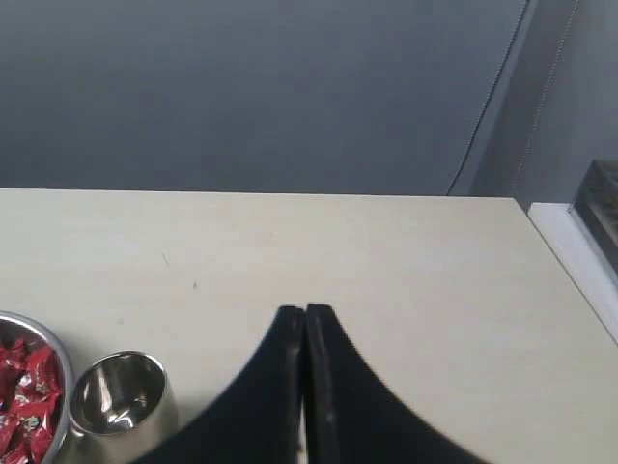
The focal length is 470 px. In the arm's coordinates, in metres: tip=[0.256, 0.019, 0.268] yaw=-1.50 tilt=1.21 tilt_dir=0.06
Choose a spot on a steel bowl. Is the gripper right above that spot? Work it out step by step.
Steel bowl: pixel (15, 326)
Going straight down, the gripper lands: below the picture
Error right in the picture ≈ -0.248 m
Error up in the picture ≈ 0.187 m
Picture right, in the arm's axes = (cos(yaw), sin(yaw)) = (cos(-1.50), sin(-1.50)) = (0.071, -0.997)
Picture up, in the arm's axes = (-sin(yaw), cos(yaw)) = (0.997, 0.071)
Move = error right × picture right + error up × picture up = -0.248 × (0.071, -0.997) + 0.187 × (0.997, 0.071) = (0.169, 0.261) m
Target = tip + move = (0.256, 0.019) + (0.169, 0.261) = (0.425, 0.280) m
Length of the move = √(0.169² + 0.261²) = 0.311 m
Lined up (within 0.02 m)? 0.311 ≥ 0.02, so no
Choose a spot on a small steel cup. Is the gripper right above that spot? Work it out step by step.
Small steel cup: pixel (123, 405)
Going straight down, the gripper lands: below the picture
Error right in the picture ≈ -0.132 m
Error up in the picture ≈ 0.115 m
Picture right, in the arm's axes = (cos(yaw), sin(yaw)) = (cos(-1.50), sin(-1.50)) = (0.071, -0.997)
Picture up, in the arm's axes = (-sin(yaw), cos(yaw)) = (0.997, 0.071)
Move = error right × picture right + error up × picture up = -0.132 × (0.071, -0.997) + 0.115 × (0.997, 0.071) = (0.105, 0.140) m
Target = tip + move = (0.256, 0.019) + (0.105, 0.140) = (0.361, 0.159) m
Length of the move = √(0.105² + 0.140²) = 0.175 m
Lined up (within 0.02 m)? 0.175 ≥ 0.02, so no
